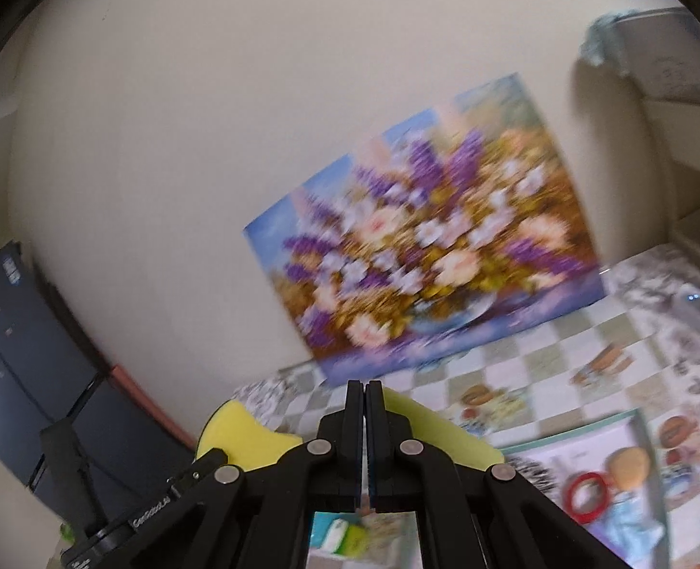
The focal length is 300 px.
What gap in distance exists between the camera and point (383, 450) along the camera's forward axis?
0.238ft

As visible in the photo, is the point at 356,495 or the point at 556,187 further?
the point at 556,187

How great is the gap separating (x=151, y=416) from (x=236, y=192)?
4.807 feet

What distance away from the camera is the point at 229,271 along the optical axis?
692 mm

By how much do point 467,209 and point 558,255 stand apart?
0.17 meters

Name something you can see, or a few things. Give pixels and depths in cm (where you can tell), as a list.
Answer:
- green cloth (432, 424)
- teal-rimmed box (591, 431): 22.2 cm
- red ring (588, 491)

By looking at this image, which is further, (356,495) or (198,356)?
(198,356)

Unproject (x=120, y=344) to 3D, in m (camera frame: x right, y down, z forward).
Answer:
(-1.138, 0.263, 1.113)

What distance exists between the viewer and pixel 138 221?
698 mm

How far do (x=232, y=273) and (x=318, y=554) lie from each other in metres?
0.62

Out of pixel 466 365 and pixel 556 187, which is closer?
pixel 556 187

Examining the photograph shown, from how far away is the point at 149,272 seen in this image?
2.583ft

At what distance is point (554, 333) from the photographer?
386 millimetres

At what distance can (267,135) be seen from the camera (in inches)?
19.85

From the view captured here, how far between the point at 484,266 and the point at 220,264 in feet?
1.94

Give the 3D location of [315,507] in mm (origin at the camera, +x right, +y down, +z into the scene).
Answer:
(-10, 59, 62)

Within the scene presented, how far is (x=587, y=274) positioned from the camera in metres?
0.37

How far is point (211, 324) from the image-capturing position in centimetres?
81.2
